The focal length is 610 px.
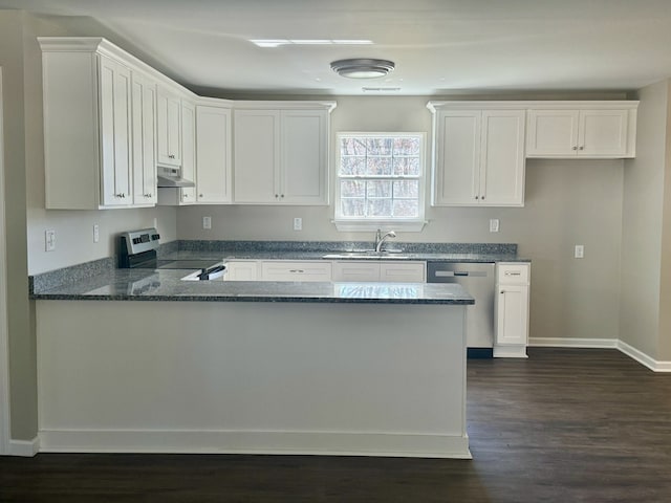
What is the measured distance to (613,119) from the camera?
5.75 meters

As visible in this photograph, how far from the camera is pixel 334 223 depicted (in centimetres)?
627

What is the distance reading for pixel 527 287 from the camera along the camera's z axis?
18.7ft

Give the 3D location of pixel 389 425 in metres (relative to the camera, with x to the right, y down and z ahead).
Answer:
(0.31, 1.01, 3.50)

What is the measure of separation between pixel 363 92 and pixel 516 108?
4.84 ft

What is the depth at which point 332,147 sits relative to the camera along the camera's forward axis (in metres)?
6.23

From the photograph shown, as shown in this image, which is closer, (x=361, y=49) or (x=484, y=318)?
(x=361, y=49)

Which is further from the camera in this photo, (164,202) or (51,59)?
(164,202)

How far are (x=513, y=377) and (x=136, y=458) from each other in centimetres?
309

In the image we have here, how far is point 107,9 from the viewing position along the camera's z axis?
3.30 meters

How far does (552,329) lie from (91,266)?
4.46 m

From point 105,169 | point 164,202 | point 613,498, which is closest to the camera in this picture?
point 613,498

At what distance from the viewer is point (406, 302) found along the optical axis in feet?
10.9

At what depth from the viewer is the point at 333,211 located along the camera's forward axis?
6289mm

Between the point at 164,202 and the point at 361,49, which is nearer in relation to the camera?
the point at 361,49

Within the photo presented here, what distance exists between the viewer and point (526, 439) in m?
3.75

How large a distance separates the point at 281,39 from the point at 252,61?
2.44 feet

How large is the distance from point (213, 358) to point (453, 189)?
328cm

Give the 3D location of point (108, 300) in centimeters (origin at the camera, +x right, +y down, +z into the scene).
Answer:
(-129, 28, 344)

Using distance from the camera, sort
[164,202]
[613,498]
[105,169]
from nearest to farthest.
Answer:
[613,498] → [105,169] → [164,202]

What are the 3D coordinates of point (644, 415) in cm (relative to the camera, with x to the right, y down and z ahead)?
(214, 114, 421)

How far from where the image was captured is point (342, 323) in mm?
3482

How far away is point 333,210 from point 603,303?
2913 mm
